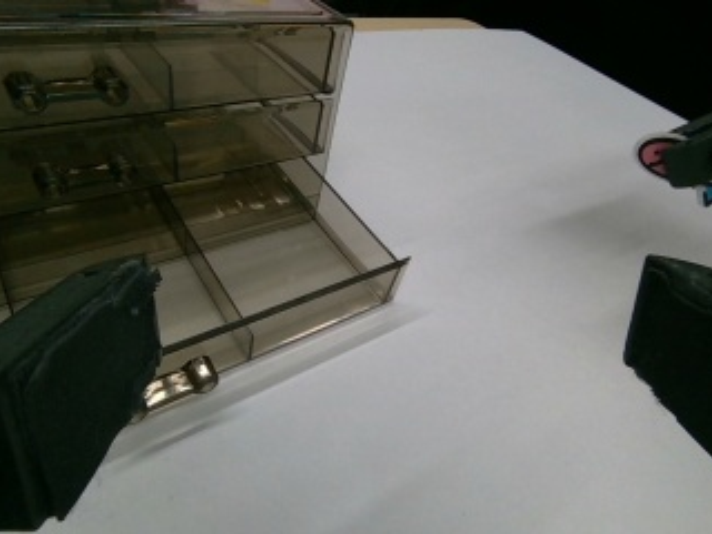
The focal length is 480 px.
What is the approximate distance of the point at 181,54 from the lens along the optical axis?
179mm

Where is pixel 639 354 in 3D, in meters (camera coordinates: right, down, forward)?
(0.052, 0.016, 0.087)

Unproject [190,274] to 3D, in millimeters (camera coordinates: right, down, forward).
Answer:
(-77, 4, 225)

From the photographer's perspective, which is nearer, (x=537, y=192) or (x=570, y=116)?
(x=537, y=192)

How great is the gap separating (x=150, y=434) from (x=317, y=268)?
0.359ft

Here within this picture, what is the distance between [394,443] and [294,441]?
39 mm

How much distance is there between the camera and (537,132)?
424 mm

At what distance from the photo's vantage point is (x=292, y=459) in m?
0.174

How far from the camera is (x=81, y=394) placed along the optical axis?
6.8 centimetres

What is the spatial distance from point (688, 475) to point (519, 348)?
0.285ft

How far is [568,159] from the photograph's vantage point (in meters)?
0.402

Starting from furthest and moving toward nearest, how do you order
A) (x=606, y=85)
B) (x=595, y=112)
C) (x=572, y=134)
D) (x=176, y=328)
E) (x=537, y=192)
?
(x=606, y=85)
(x=595, y=112)
(x=572, y=134)
(x=537, y=192)
(x=176, y=328)

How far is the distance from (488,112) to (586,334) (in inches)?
9.80

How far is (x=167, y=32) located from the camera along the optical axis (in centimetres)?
17.1

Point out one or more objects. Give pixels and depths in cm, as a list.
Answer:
- pink-and-blue sticker (655, 154): 24.1 cm

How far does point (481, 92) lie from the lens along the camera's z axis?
18.17 inches

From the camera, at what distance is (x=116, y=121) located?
180 mm

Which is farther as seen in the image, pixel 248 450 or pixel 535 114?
pixel 535 114
